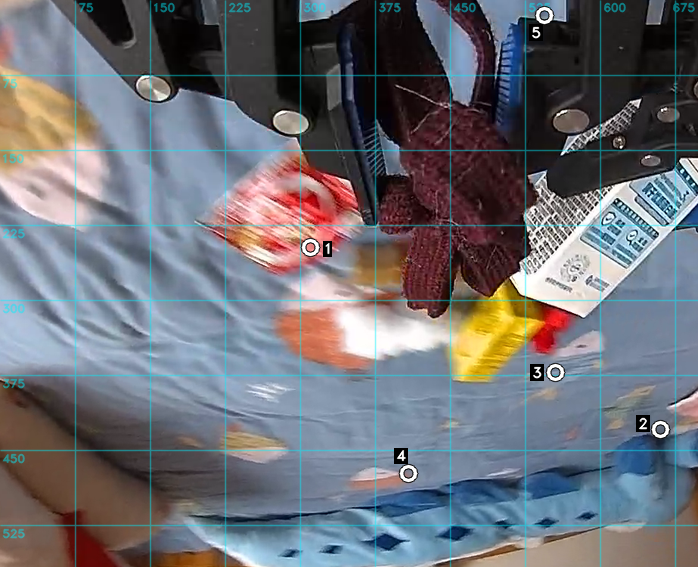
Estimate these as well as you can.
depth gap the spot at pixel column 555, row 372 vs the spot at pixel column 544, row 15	15.0 inches.
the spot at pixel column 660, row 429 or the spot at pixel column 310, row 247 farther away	The spot at pixel column 660, row 429.
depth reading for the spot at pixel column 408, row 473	36.0 inches.
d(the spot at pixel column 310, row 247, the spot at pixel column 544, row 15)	9.0 inches.
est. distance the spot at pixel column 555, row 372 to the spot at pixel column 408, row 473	17.4 inches.
